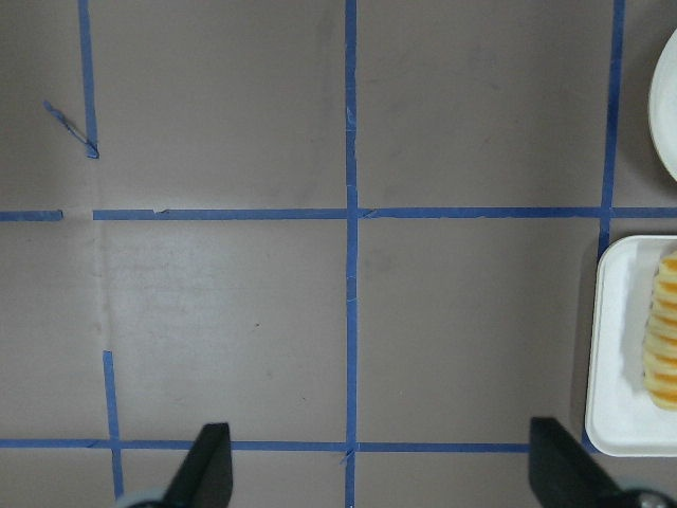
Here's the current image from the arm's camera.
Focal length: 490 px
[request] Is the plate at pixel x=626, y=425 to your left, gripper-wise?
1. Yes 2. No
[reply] 2
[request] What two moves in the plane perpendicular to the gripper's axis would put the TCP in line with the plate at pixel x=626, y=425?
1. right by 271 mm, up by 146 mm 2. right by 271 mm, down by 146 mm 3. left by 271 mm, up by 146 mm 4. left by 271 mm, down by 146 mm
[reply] 2
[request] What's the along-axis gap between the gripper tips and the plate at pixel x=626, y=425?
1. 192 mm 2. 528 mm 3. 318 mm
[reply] 3
